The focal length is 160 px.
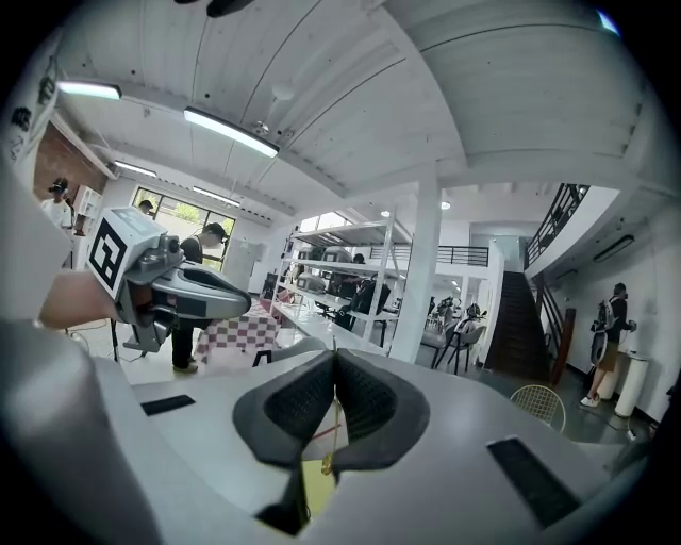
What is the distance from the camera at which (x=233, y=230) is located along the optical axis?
4605 mm

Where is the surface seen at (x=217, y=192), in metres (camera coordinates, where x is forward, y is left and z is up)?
(3.575, 3.377, 2.145)

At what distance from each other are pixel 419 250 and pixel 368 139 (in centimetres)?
140.0

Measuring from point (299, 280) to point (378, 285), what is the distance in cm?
139.2

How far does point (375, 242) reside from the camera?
2071 millimetres

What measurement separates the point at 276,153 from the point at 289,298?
8.614 feet

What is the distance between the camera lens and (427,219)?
61.25 inches

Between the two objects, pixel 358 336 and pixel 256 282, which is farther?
pixel 256 282

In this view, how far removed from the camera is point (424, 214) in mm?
1589

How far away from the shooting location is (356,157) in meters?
1.881

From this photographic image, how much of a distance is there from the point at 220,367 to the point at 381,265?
2057 mm

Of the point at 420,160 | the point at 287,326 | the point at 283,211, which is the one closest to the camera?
the point at 420,160

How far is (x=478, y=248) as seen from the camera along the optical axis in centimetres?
522.5

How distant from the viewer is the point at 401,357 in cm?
145.2

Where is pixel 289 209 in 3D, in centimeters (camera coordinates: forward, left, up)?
(403.2, 131.4, 160.4)

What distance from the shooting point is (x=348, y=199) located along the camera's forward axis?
8.650 ft

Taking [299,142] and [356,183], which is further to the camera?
[356,183]
